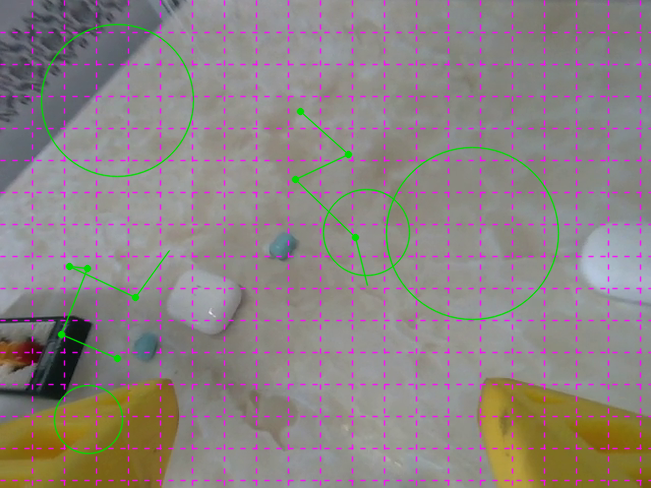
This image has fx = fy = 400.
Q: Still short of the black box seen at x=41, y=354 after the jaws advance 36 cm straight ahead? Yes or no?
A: No
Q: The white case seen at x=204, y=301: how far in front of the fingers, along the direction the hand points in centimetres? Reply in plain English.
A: About 18.4 cm.
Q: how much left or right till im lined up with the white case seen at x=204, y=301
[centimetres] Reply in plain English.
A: Maybe 9.0 cm left.
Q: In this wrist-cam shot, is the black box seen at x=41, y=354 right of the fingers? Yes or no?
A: No
